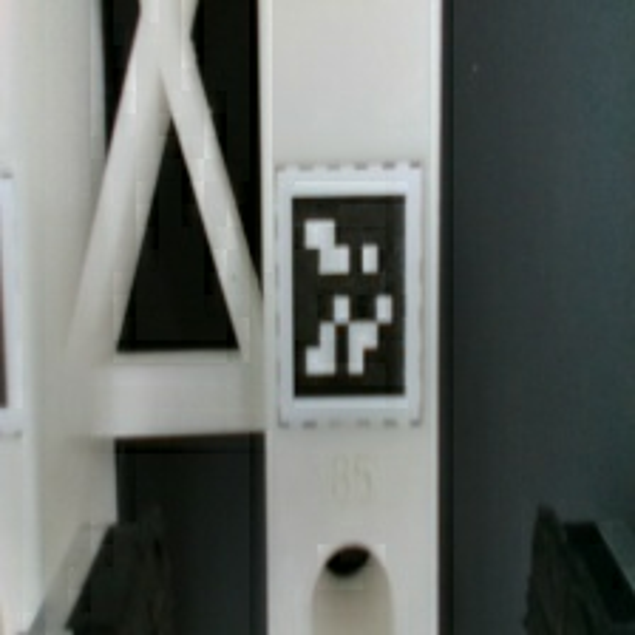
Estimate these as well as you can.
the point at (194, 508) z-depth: 110 millimetres.
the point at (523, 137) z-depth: 107 millimetres.
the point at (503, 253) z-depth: 108 millimetres.
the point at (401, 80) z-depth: 75 millimetres.
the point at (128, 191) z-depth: 86 millimetres.
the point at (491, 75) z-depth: 106 millimetres.
